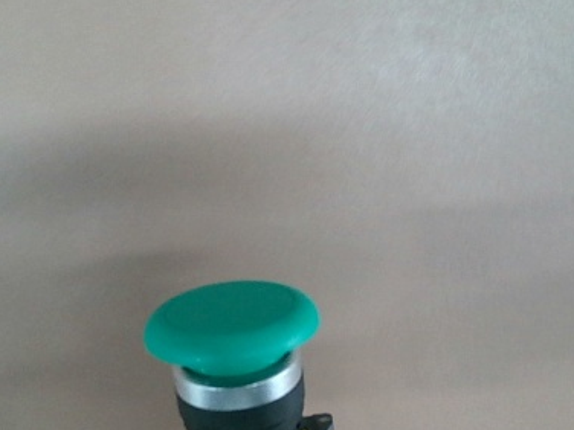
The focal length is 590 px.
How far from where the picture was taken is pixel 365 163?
235 millimetres

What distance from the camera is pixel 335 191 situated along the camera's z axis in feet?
0.78

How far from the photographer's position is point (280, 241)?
241 mm

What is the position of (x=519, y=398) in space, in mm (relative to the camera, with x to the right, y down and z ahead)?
(103, 81, 253)

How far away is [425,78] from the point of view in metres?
0.23

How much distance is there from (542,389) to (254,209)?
0.15 meters

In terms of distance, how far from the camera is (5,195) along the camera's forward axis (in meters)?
0.24

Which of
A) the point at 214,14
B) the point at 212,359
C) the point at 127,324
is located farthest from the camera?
the point at 127,324

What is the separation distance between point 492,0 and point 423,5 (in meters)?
0.03

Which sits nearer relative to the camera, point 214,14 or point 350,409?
point 214,14

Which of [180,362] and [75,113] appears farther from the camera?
[75,113]

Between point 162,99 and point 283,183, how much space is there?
5.6 cm

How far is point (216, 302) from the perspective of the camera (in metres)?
0.14

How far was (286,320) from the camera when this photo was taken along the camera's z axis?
12.6cm

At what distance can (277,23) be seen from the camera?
8.92 inches

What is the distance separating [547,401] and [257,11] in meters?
0.20

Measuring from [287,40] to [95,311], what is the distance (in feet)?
0.44

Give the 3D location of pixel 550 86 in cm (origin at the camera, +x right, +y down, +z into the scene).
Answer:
(10.1, -4.9, 23.0)

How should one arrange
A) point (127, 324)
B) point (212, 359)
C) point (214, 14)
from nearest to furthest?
point (212, 359), point (214, 14), point (127, 324)

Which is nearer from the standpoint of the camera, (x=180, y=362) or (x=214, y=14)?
(x=180, y=362)

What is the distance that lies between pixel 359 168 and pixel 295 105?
0.04 m

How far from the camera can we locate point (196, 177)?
0.776ft

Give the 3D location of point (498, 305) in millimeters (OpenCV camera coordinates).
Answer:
(89, 38, 246)
